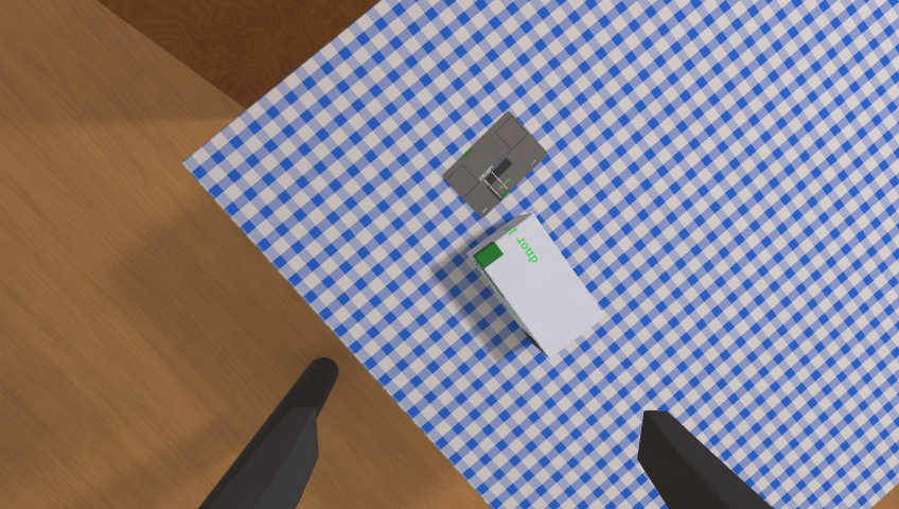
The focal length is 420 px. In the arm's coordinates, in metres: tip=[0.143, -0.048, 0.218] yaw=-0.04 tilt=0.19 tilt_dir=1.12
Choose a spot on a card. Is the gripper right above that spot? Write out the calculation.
Card: at (494, 164)
Spot straight below the gripper: (432, 289)
Error right in the picture ≈ 0.055 m
Error up in the picture ≈ 0.115 m
Picture right, in the arm's axes = (cos(yaw), sin(yaw)) = (cos(-0.04), sin(-0.04)) = (0.999, -0.040)
Picture up, in the arm's axes = (-sin(yaw), cos(yaw)) = (0.040, 0.999)
Move = error right × picture right + error up × picture up = 0.055 × (0.999, -0.040) + 0.115 × (0.040, 0.999) = (0.060, 0.113) m
Target = tip + move = (0.143, -0.048) + (0.060, 0.113) = (0.203, 0.065) m
Length of the move = √(0.060² + 0.113²) = 0.128 m
Lined up (within 0.02 m)? 0.128 ≥ 0.02, so no
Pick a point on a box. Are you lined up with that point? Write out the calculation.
Box: at (535, 284)
Spot straight below the gripper: (432, 289)
Error right in the picture ≈ 0.081 m
Error up in the picture ≈ 0.012 m
Picture right, in the arm's axes = (cos(yaw), sin(yaw)) = (cos(-0.04), sin(-0.04)) = (0.999, -0.040)
Picture up, in the arm's axes = (-sin(yaw), cos(yaw)) = (0.040, 0.999)
Move = error right × picture right + error up × picture up = 0.081 × (0.999, -0.040) + 0.012 × (0.040, 0.999) = (0.081, 0.009) m
Target = tip + move = (0.143, -0.048) + (0.081, 0.009) = (0.224, -0.039) m
Length of the move = √(0.081² + 0.009²) = 0.081 m
Lined up (within 0.02 m)? 0.081 ≥ 0.02, so no
